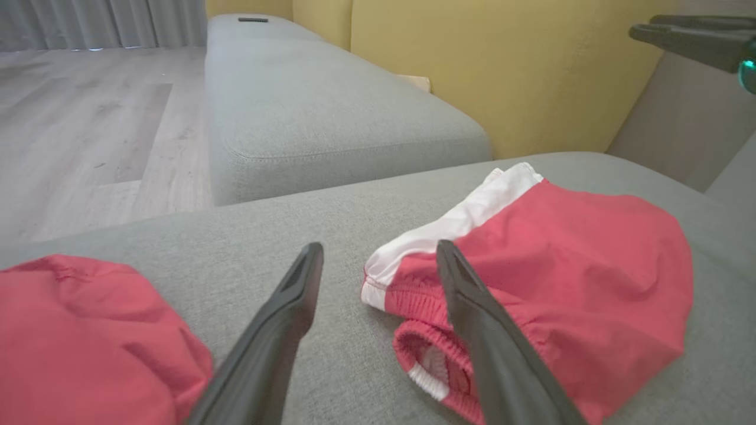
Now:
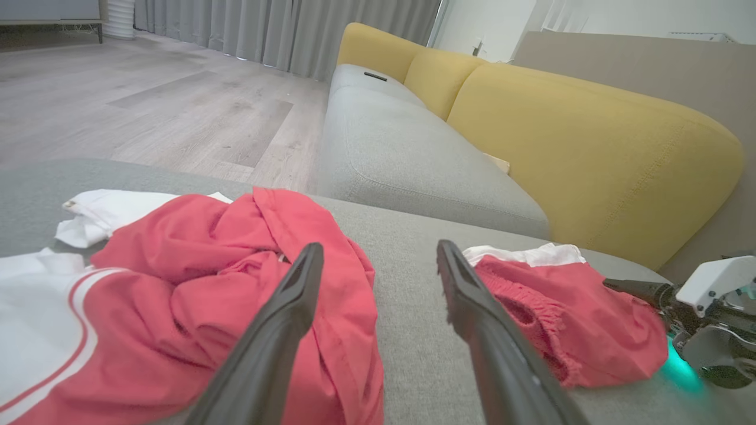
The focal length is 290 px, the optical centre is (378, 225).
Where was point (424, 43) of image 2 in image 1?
out of view
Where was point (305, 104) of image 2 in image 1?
[188, 79]
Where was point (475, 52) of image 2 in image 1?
out of view
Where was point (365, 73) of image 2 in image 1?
[239, 20]
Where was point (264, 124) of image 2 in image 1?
[141, 121]
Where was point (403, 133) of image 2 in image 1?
[291, 80]
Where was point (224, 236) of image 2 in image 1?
out of view
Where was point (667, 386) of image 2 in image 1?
[691, 330]
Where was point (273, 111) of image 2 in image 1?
[149, 100]
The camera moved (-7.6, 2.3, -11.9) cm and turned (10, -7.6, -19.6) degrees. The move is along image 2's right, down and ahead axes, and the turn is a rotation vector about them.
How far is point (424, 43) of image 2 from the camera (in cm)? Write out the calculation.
Match in image 1: out of view, so can't triangulate
Estimated depth ≈ 323.8 cm
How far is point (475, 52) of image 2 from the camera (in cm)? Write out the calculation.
Match in image 1: out of view, so can't triangulate
Estimated depth ≈ 207.4 cm
